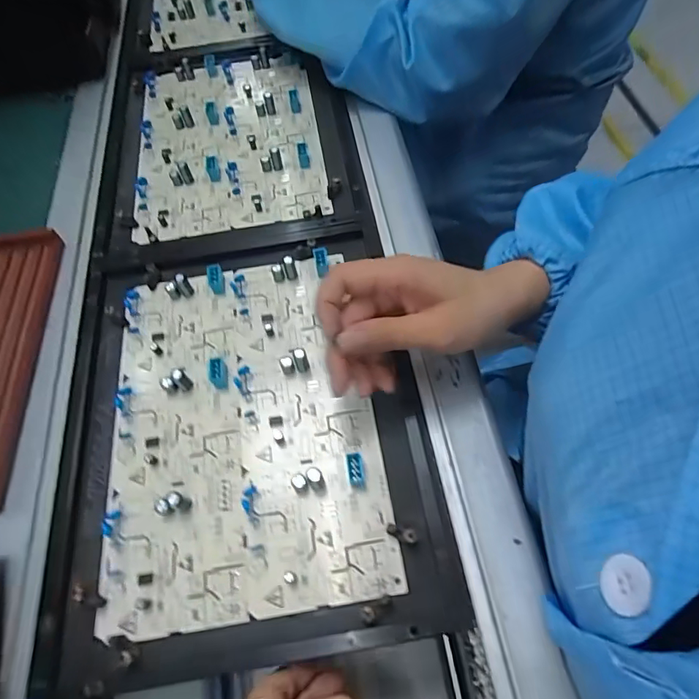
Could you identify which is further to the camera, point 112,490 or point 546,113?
point 546,113

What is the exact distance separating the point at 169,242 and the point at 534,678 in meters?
0.42

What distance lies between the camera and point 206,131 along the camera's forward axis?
1.637 feet

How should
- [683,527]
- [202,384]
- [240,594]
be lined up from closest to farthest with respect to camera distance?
[683,527] < [240,594] < [202,384]

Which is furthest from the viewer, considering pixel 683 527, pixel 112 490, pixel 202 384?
pixel 202 384

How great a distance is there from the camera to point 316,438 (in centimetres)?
33.9

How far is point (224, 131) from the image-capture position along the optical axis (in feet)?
1.63

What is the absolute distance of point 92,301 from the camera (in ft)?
1.31

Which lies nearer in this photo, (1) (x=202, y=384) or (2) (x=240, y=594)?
(2) (x=240, y=594)

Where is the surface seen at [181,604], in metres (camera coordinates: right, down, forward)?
(-0.103, 0.156, 0.291)

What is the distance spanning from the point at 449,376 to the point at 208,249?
242 mm

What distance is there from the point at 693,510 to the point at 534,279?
0.607 feet

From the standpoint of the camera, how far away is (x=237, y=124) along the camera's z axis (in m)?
0.50

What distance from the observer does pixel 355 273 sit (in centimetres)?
28.5

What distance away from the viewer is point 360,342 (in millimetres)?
285

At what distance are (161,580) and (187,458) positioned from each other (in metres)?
0.08

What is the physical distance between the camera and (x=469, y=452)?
31.8cm

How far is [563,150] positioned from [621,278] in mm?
569

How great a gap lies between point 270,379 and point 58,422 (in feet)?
0.52

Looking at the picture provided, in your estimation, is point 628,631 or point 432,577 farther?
point 432,577

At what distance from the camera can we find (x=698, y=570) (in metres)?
0.14

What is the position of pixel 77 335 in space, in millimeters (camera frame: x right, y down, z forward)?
(-222, -11, 387)

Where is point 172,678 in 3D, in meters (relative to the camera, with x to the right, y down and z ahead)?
(-0.100, 0.185, 0.267)
